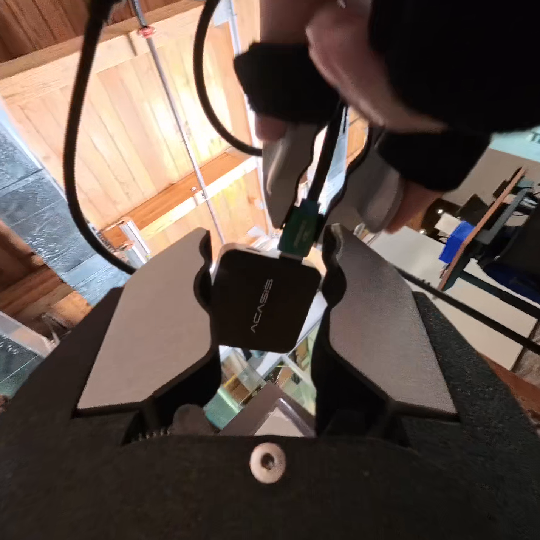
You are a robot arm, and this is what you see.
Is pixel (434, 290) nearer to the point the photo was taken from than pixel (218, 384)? No.
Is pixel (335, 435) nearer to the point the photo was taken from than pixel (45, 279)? Yes.
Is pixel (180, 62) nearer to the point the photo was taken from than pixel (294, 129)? No.
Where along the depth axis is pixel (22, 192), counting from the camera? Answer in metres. 1.54 m.
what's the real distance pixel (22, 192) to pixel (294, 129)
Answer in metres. 1.93 m.
